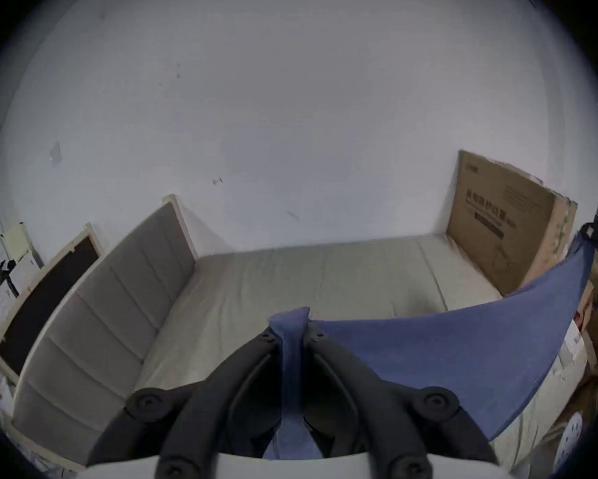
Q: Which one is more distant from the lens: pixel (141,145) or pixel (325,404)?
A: Looks like pixel (141,145).
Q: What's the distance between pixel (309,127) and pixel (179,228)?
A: Around 78.3 centimetres.
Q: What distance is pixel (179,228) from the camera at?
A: Looks like 87.3 centimetres.
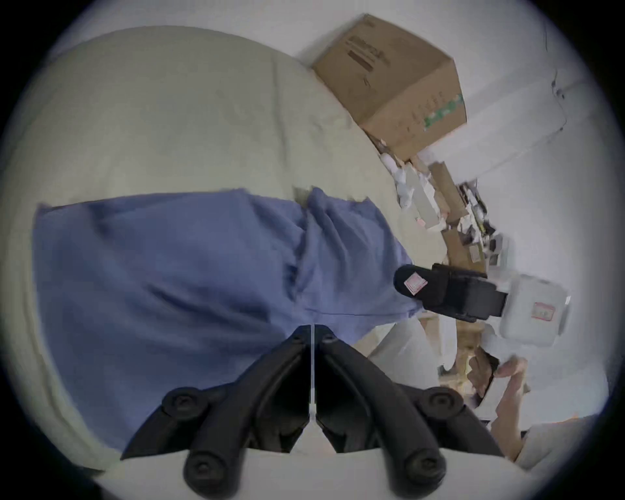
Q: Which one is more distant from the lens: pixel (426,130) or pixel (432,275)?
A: Looks like pixel (426,130).
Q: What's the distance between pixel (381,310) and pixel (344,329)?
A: Around 6.2 centimetres.
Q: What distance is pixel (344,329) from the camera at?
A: Looks like 19.0 centimetres.
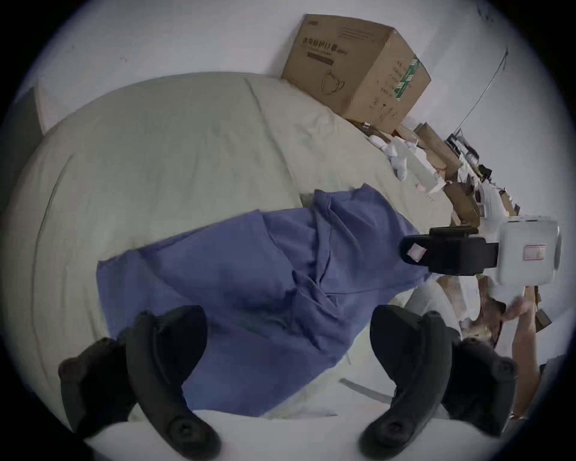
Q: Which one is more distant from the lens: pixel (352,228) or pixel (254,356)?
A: Looks like pixel (352,228).
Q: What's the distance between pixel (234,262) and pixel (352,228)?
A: Around 14.9 centimetres.
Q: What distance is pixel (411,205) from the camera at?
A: Looks like 38.6 centimetres.
